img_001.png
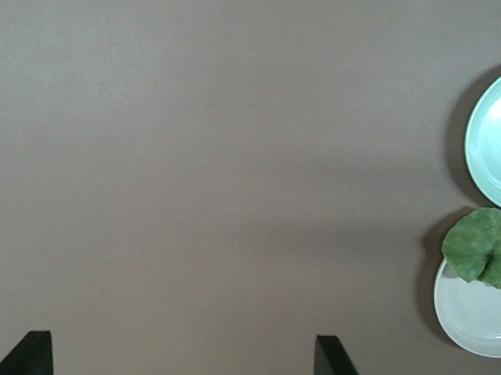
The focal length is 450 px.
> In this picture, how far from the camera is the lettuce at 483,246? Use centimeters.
58.7 centimeters
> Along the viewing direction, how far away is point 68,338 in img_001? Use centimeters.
61.3 centimeters
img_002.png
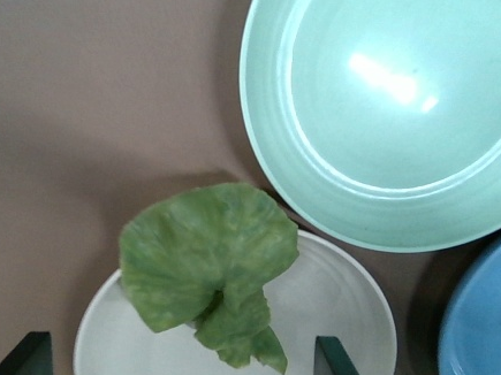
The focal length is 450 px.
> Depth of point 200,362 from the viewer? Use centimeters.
28.8 centimeters
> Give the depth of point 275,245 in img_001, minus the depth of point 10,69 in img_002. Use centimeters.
38.4 centimeters
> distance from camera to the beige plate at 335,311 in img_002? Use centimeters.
28.4 centimeters
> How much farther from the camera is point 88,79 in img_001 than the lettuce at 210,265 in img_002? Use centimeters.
32.5 centimeters
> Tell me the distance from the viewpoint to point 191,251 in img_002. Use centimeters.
22.8 centimeters
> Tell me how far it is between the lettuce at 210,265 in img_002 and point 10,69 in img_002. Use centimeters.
14.8 centimeters
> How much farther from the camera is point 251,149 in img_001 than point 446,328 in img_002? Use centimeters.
30.6 centimeters
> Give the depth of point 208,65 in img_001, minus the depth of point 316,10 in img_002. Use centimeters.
33.5 centimeters
